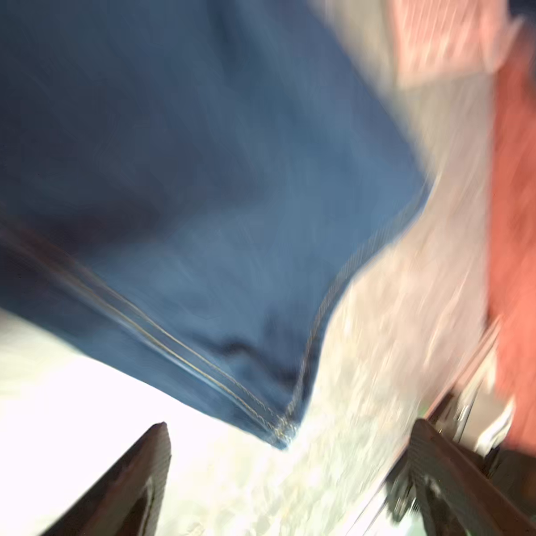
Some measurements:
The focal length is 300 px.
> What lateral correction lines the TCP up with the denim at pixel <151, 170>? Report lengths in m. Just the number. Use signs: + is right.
-0.064
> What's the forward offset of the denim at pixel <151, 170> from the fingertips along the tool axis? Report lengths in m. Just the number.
0.087
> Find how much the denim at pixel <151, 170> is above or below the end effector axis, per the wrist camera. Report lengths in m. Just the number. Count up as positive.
0.061
